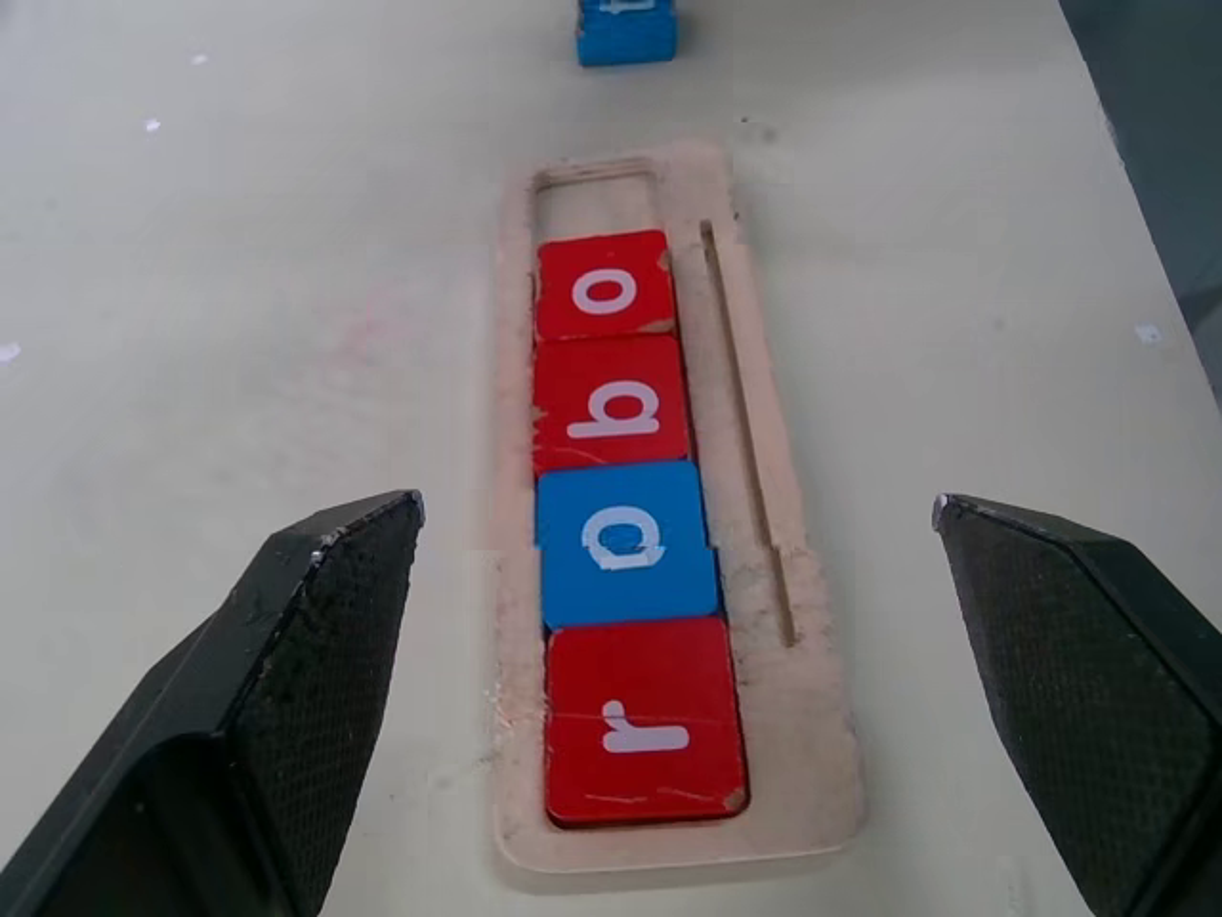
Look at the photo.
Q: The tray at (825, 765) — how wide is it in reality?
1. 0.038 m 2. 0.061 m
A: 2
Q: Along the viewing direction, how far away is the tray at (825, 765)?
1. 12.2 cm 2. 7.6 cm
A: 1
